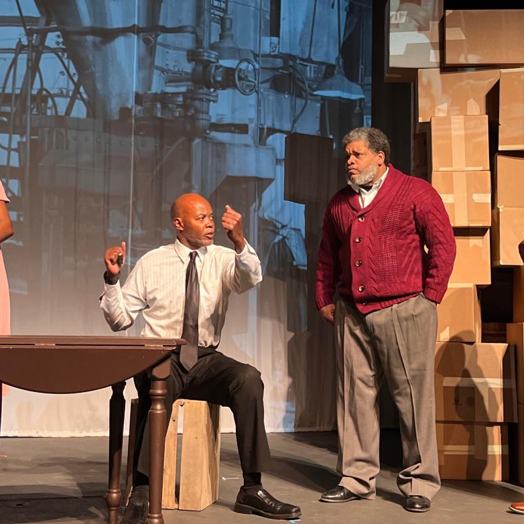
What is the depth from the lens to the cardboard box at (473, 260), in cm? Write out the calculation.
Opposite edges: (469, 229), (469, 284)
Physical span across the line of sight ≈ 26.2 cm
Span in pixels = 284 − 229 = 55 px
Focal length ≈ 910 px
Depth = focal length × physical span ÷ span in pixels = 910 × 26.2 ÷ 55 = 433.5 cm
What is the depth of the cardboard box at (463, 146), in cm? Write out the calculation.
Opposite edges: (430, 143), (489, 143)
Physical span across the line of sight ≈ 28.0 cm
Span in pixels = 489 − 430 = 59 px
Depth = focal length × physical span ÷ span in pixels = 910 × 28.0 ÷ 59 = 431.9 cm
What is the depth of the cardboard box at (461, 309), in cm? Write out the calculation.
Opposite edges: (459, 283), (459, 342)
Physical span across the line of sight ≈ 27.7 cm
Span in pixels = 342 − 283 = 59 px
Depth = focal length × physical span ÷ span in pixels = 910 × 27.7 ÷ 59 = 427.2 cm
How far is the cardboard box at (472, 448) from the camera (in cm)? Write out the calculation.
Opposite edges: (438, 452), (508, 452)
Physical span across the line of sight ≈ 32.9 cm
Span in pixels = 508 − 438 = 70 px
Depth = focal length × physical span ÷ span in pixels = 910 × 32.9 ÷ 70 = 427.7 cm
